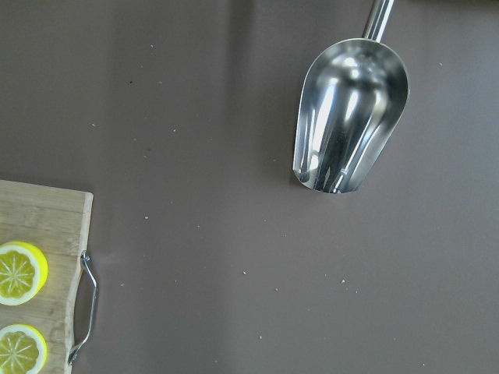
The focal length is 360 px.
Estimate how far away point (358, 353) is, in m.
0.38
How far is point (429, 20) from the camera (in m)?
0.37
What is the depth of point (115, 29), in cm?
38.0
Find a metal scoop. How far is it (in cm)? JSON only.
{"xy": [355, 86], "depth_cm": 34.9}
